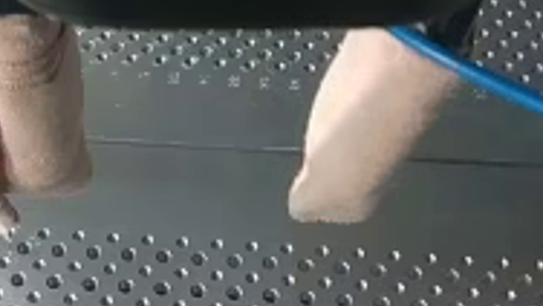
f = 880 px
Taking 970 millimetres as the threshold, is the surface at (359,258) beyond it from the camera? No.
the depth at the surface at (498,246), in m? 0.526 metres.
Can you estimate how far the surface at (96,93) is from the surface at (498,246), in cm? 25.8 centimetres.
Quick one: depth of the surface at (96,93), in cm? 55.8 centimetres.
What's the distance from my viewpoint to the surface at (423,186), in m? 0.546 metres.
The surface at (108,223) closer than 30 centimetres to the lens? No.
